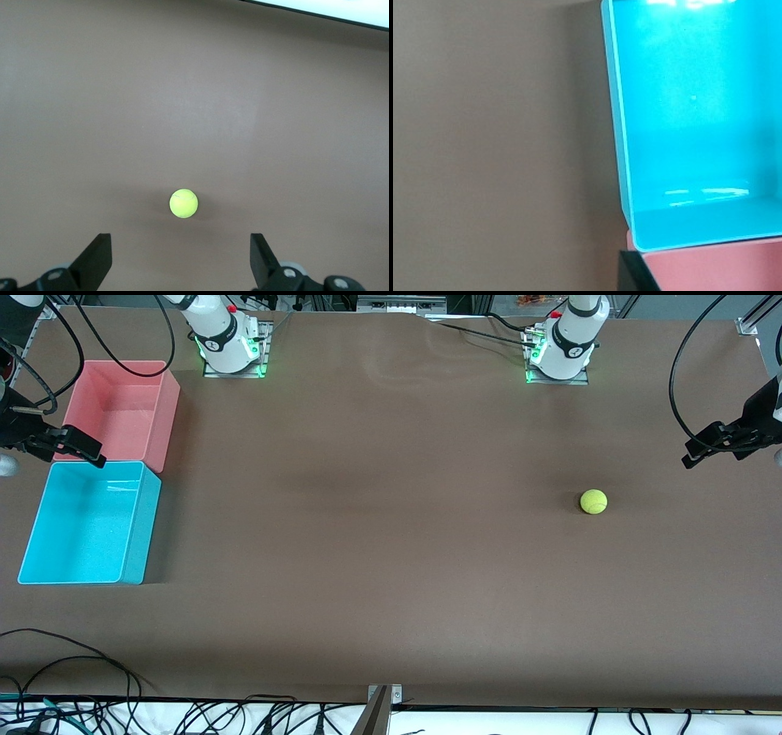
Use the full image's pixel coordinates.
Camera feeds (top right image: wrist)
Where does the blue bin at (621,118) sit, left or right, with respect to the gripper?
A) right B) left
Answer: A
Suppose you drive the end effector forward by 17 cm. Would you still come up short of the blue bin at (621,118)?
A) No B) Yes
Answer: B
